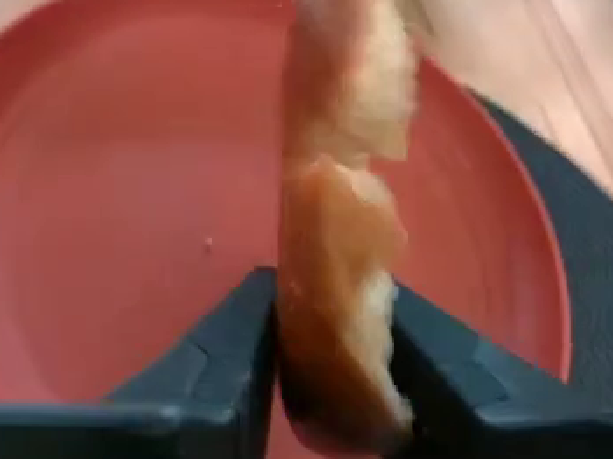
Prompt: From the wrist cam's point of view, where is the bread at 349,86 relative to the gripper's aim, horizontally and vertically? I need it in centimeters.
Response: Translate 0.2 cm right and 4.3 cm up.

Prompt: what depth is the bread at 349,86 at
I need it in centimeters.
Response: I'd estimate 7.3 cm.

